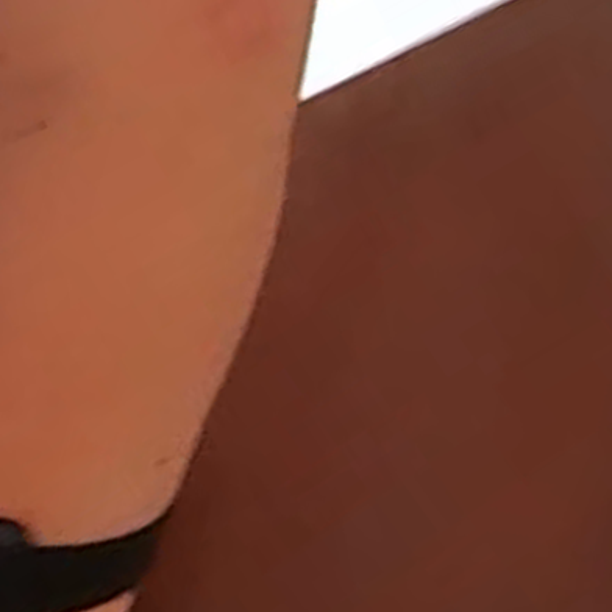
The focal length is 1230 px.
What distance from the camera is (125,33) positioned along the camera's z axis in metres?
0.232

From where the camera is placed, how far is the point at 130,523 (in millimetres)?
303

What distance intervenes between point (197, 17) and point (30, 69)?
0.039m

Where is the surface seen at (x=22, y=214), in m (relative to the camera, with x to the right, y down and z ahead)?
(-0.057, -0.019, 0.260)

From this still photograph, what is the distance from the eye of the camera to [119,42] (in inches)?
9.18

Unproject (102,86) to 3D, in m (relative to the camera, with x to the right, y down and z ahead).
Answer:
(-0.038, -0.042, 0.239)

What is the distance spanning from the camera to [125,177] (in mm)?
245

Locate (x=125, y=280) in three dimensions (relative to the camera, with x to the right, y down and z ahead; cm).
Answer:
(-3.6, -0.5, 25.4)

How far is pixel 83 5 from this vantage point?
0.762 feet

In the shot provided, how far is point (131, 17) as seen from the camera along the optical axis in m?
0.230

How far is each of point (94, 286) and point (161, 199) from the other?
0.083ft

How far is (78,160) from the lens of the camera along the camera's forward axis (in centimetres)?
24.9

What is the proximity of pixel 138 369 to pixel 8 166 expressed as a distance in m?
0.049

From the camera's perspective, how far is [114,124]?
0.242 m

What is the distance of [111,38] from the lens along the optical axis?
0.766ft
